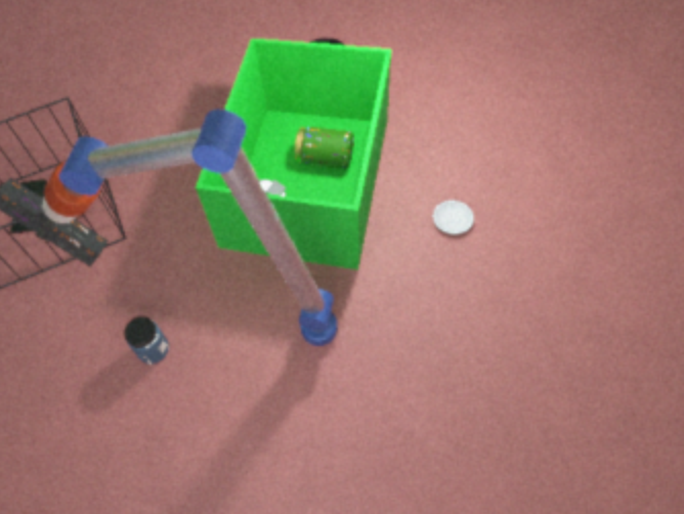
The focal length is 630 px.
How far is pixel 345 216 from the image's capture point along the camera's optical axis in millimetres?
1120

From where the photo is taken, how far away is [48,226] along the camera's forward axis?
945 mm

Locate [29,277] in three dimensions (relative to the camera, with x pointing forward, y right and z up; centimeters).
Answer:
(129.2, -66.9, -4.3)

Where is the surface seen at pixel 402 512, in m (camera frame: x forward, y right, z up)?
(1.068, 0.094, -0.414)

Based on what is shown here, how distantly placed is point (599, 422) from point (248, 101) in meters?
0.91

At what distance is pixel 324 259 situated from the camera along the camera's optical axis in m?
1.27

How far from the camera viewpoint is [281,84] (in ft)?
4.65

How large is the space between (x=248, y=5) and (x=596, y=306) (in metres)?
1.17

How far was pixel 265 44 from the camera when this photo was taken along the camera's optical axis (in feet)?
4.32

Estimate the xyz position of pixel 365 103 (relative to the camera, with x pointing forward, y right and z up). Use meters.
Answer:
(1.425, 0.050, 0.351)

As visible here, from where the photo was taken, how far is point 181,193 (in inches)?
54.84

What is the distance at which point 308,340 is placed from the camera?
3.935ft

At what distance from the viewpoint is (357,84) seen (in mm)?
1378

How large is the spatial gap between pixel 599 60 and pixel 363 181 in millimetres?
788

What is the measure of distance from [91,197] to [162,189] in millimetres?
539

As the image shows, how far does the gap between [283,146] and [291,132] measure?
4.6cm

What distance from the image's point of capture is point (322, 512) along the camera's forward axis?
106.8 centimetres
